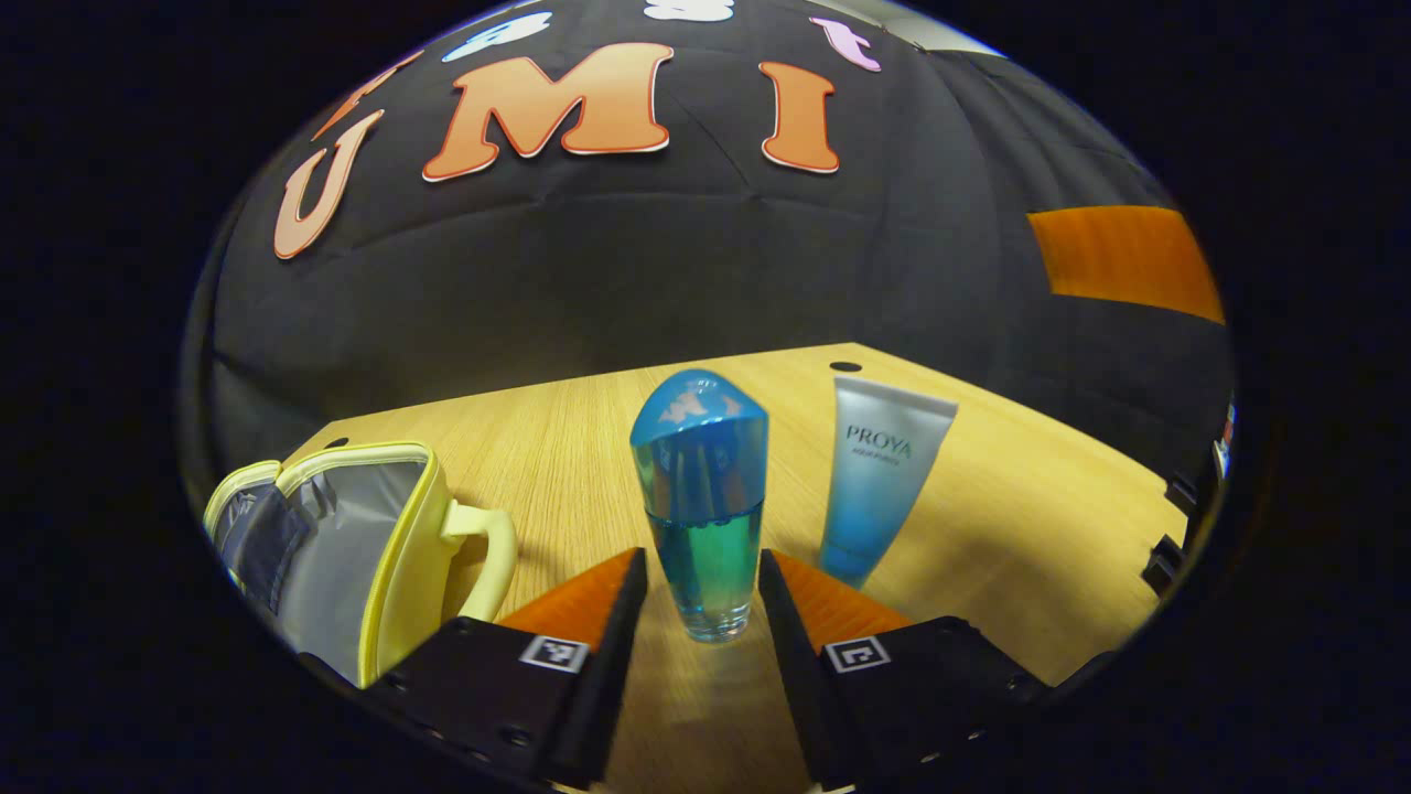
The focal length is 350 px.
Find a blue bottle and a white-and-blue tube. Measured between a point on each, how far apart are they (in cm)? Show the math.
Blue bottle: pixel (699, 495), depth ≈ 9.3 cm
White-and-blue tube: pixel (882, 474), depth ≈ 12.2 cm
Gap across the image ≈ 7.2 cm
Depth gap = 12.2 - 9.3 = 2.9 cm
Straight-line distance = sqrt(gap across the image^2 + depth gap^2) = sqrt(7.2^2 + 2.9^2) = 7.8 cm
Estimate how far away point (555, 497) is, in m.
0.257
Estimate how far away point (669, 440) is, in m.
0.089
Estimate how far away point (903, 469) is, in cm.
11.6
